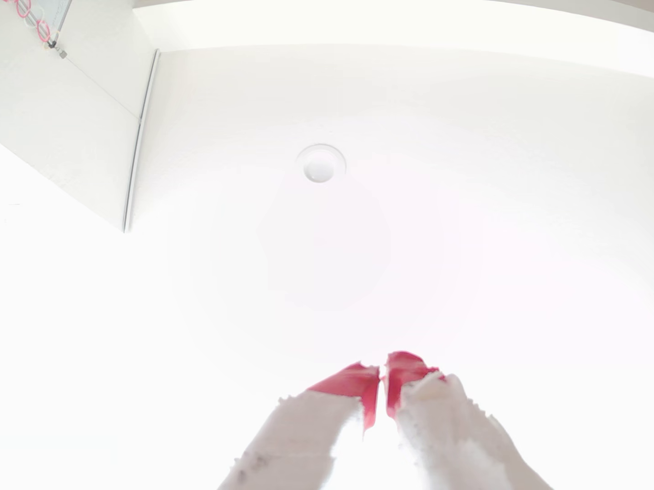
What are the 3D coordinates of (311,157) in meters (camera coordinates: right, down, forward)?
(-0.016, -0.090, 0.571)

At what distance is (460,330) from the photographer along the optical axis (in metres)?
0.522

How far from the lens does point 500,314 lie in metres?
0.523

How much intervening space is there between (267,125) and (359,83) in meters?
0.111

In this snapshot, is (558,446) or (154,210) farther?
(154,210)

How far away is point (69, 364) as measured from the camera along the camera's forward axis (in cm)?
54.2

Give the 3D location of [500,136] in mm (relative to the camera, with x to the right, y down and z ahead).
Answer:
(184, -117, 566)

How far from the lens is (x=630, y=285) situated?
0.519m

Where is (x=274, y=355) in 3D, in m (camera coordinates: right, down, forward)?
(-0.050, 0.106, 0.529)

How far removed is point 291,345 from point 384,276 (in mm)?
111

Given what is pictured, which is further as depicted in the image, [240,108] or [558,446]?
[240,108]

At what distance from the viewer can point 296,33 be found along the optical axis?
59.0 centimetres

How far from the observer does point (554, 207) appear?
0.544m

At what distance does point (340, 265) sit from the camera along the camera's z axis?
545mm

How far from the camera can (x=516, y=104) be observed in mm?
574

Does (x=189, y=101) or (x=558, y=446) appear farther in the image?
(x=189, y=101)

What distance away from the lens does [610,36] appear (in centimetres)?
52.2

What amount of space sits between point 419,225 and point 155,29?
0.371 metres

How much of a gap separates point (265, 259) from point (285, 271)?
0.024 meters

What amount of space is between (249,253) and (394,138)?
0.190 metres

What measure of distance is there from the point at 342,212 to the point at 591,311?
0.912 ft
